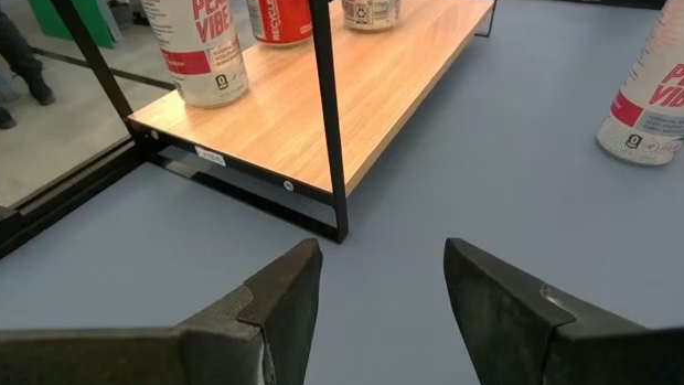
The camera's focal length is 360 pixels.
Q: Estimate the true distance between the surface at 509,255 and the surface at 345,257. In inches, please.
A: 4.1 in
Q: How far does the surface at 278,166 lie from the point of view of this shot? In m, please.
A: 0.225 m
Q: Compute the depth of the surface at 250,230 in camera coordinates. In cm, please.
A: 25.6 cm
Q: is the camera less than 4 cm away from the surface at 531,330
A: No
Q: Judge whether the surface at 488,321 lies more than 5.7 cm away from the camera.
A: Yes
